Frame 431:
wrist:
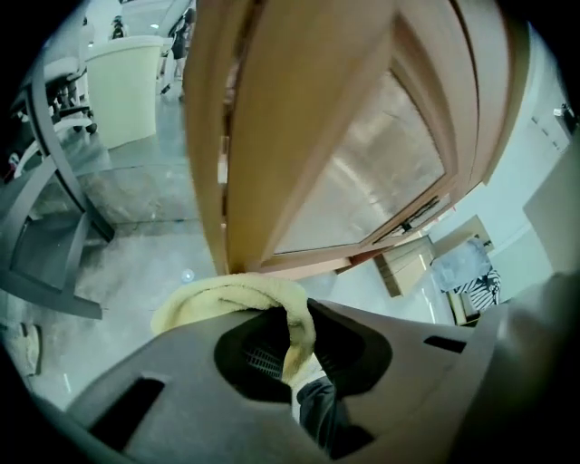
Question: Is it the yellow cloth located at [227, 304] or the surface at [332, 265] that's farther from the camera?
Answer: The surface at [332, 265]

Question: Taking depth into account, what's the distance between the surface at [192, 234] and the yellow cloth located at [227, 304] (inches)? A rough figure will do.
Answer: 25 inches

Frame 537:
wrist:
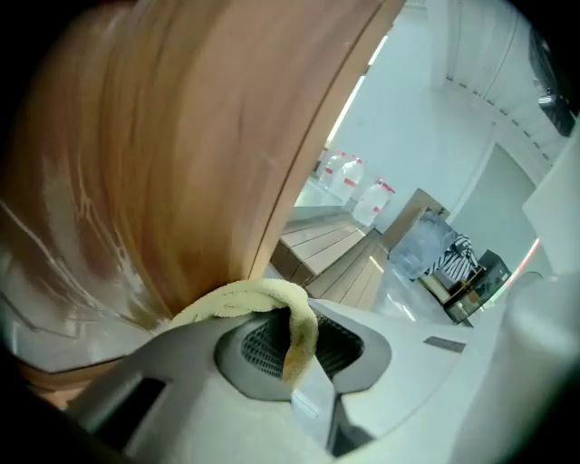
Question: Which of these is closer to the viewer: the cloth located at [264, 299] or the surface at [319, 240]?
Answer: The cloth located at [264, 299]

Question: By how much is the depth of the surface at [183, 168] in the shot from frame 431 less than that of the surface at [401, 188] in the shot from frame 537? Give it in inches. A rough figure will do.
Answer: 53 inches

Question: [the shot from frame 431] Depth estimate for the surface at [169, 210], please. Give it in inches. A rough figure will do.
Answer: 19 inches

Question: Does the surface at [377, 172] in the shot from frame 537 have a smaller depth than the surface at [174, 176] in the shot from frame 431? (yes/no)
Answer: No

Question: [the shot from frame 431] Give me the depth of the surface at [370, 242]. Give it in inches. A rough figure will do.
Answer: 9 inches

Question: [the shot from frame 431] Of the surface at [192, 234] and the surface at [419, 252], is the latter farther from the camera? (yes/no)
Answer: Yes

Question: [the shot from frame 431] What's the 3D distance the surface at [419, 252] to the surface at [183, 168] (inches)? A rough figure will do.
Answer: 81 inches

